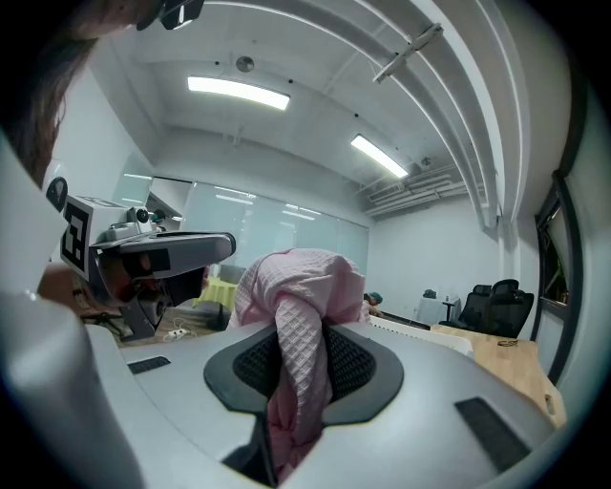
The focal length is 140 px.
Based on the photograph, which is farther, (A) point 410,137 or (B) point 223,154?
(B) point 223,154

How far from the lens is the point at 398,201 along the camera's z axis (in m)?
2.93

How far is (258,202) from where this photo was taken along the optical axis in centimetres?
273.0

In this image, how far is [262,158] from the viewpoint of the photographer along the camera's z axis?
2.71 m

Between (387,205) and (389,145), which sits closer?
(389,145)

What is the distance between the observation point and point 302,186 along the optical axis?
122.24 inches

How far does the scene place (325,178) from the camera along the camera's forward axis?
3.35 m

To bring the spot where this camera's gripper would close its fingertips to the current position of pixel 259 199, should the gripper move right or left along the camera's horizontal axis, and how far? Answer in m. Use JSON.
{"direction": "left", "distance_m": 0.965}

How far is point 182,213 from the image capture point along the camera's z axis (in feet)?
6.94

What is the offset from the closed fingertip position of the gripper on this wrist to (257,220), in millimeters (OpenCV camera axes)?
(-980, -584, 2610)

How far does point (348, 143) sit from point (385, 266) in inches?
117.27

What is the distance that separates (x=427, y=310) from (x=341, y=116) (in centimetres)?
353.8

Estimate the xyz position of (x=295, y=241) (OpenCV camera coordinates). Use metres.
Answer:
(-0.259, -0.128, 3.036)

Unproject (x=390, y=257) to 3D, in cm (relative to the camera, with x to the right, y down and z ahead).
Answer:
(211.3, 25.7, 337.3)

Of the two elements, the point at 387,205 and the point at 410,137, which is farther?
the point at 387,205

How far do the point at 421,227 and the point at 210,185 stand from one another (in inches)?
178.38

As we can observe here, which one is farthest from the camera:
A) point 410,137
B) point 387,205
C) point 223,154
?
point 387,205

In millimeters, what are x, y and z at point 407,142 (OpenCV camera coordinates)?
(1705, -1794, 1863)

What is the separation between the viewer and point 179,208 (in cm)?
217.3

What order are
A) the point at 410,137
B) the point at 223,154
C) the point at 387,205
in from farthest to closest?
the point at 387,205
the point at 223,154
the point at 410,137

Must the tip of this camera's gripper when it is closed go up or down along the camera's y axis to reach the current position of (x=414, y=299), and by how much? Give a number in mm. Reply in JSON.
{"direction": "down", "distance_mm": 1093}

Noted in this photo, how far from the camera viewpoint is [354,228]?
12.301ft

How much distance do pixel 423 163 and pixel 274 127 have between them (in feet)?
8.73

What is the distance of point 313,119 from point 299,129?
0.34 m

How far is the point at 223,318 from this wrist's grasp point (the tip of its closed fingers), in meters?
2.46

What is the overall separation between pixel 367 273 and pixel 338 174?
2830 millimetres

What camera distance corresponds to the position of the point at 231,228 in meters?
2.50
